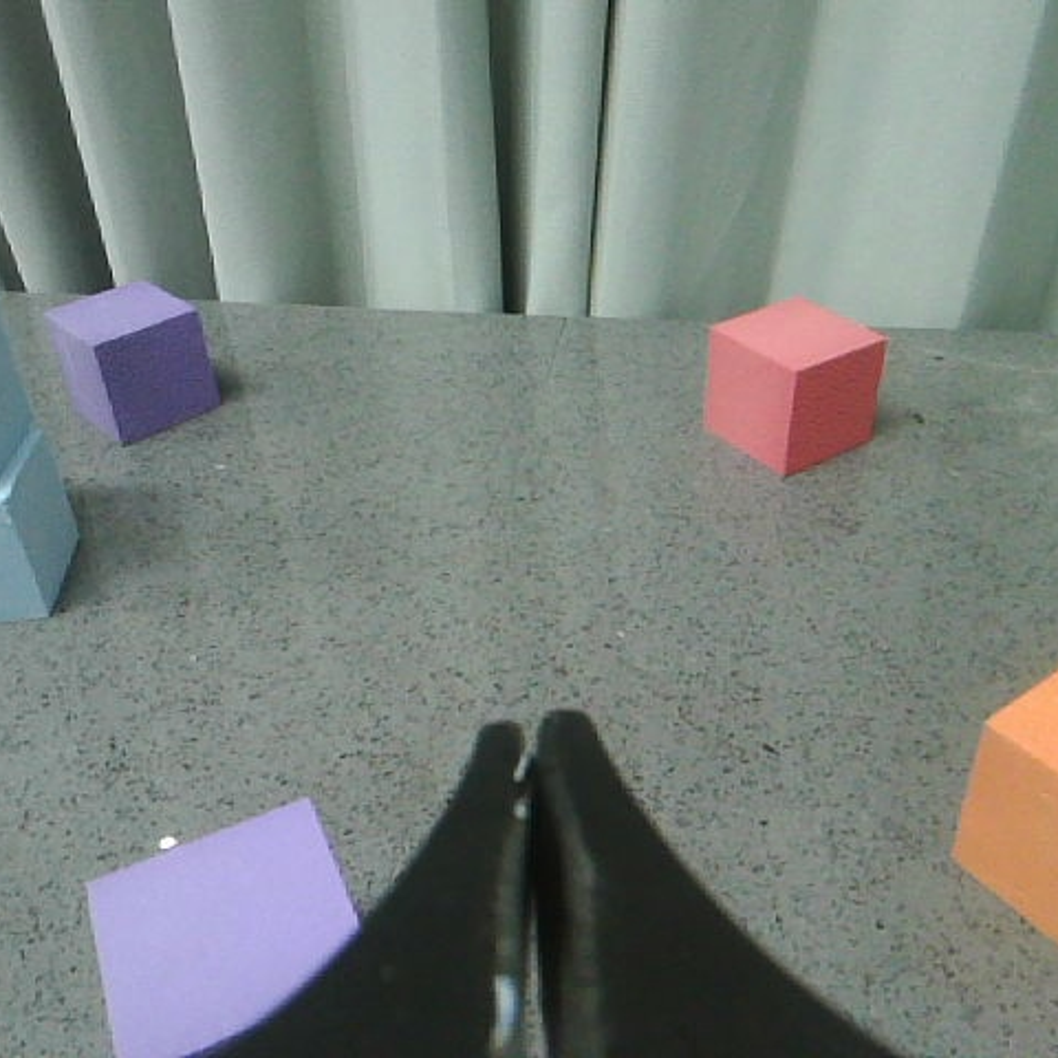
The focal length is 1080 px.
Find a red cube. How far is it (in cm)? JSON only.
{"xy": [794, 369], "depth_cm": 50.6}
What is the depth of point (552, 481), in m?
0.541
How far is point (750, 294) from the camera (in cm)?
71.3
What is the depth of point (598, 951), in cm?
7.4
